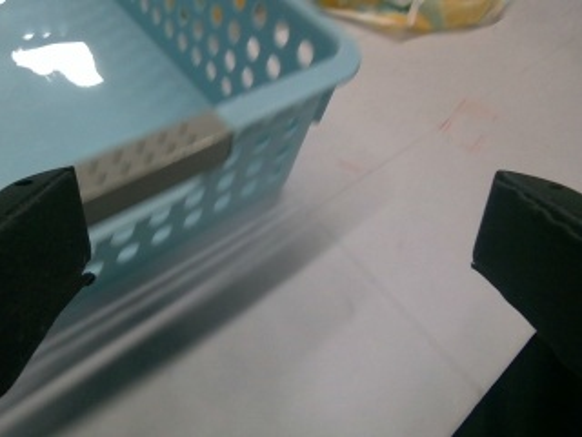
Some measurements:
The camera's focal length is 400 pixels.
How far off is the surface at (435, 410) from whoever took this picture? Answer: 16.2 centimetres.
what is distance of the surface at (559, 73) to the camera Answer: The camera is 31.8 centimetres from the surface at (559, 73).
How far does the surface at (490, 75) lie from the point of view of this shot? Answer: I'd say 30.2 centimetres.
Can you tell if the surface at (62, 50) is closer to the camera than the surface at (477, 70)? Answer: Yes
